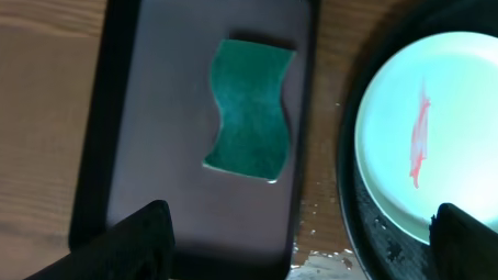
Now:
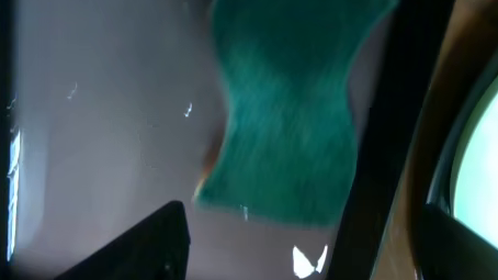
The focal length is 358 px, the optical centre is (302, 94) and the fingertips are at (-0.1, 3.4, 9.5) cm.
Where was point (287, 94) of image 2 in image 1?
[245, 103]
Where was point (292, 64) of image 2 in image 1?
[246, 87]
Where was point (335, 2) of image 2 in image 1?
[264, 57]
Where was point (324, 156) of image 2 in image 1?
[268, 135]
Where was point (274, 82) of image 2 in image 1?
[239, 97]
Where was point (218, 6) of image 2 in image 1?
[213, 65]
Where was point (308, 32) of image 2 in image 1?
[253, 72]
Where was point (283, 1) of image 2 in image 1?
[240, 59]
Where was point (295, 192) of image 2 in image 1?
[253, 154]
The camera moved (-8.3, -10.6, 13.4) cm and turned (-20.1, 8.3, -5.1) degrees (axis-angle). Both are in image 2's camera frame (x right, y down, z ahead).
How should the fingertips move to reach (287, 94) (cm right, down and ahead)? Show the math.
In image 1: (245, 103)
Lens distortion: small
With the camera's turn undone = (245, 103) rotated by (20.1, -8.3, 5.1) degrees = (190, -37)
Shift in y = -37 - 94 = -131 px
Pixels from centre = -37 - 94 = -131 px
Depth = (focal length * move down - pixels from centre * move ahead) / shift = (358 * (-10.6) - (-131) * 13.4) / (-131) = (-3794.8 - (-1755.4)) / (-131) = -2039.4 / (-131) = 15.6 cm
Right of the camera = (x - centre x) * depth / focal length = (287 - 302) * 15.6 / 358 = -0.7 cm
Down from the camera = (y - centre y) * depth / focal length = (94 - 94) * 15.6 / 358 = 0.0 cm
Offset = (right, down, depth) - fingertips = (-0.7, 0.0, 15.6) - (-0.1, 3.4, 9.5) = (-0.6, -3.4, 6.1) cm
Is that point where the fingertips would close? no
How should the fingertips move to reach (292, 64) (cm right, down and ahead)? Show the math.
In image 1: (246, 87)
Lens distortion: small
With the camera's turn undone = (246, 87) rotated by (20.1, -8.3, 5.1) degrees = (191, -56)
Shift in y = -56 - 64 = -120 px
Pixels from centre = -56 - 94 = -150 px
Depth = (focal length * move down - pixels from centre * move ahead) / shift = (358 * (-10.6) - (-150) * 13.4) / (-120) = (-3794.8 - (-2010)) / (-120) = -1784.8 / (-120) = 14.9 cm
Right of the camera = (x - centre x) * depth / focal length = (292 - 302) * 14.9 / 358 = -0.4 cm
Down from the camera = (y - centre y) * depth / focal length = (64 - 94) * 14.9 / 358 = -1.2 cm
Offset = (right, down, depth) - fingertips = (-0.4, -1.2, 14.9) - (-0.1, 3.4, 9.5) = (-0.3, -4.6, 5.4) cm
Is that point where the fingertips would close? no
